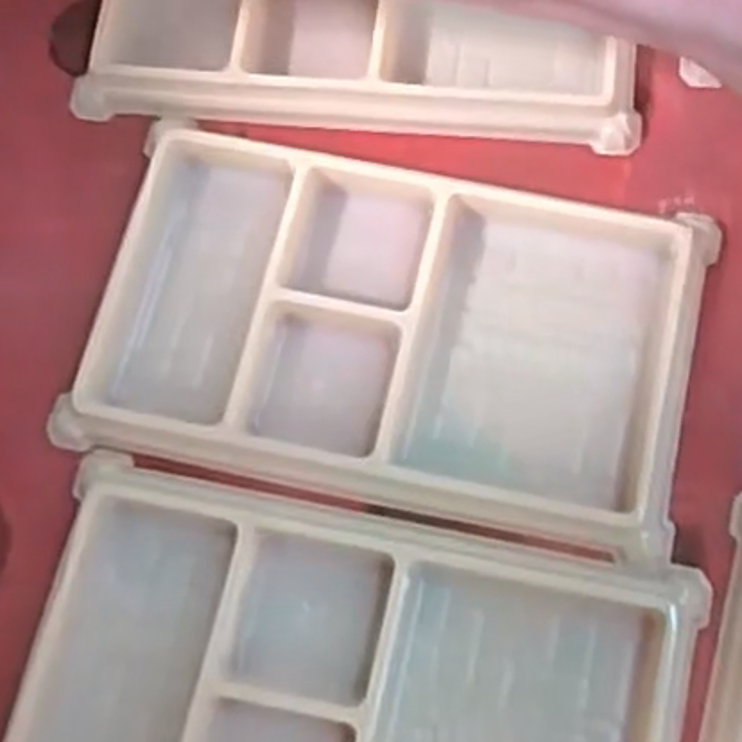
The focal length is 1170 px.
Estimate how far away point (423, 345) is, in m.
0.256
